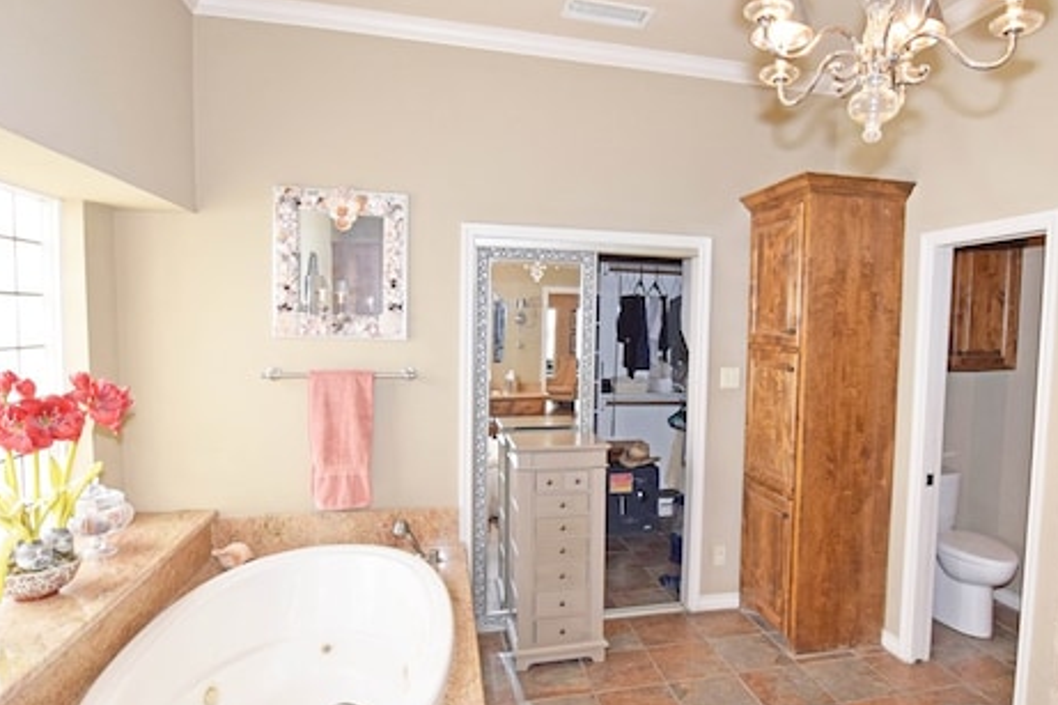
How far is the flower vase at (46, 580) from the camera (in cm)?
189.4
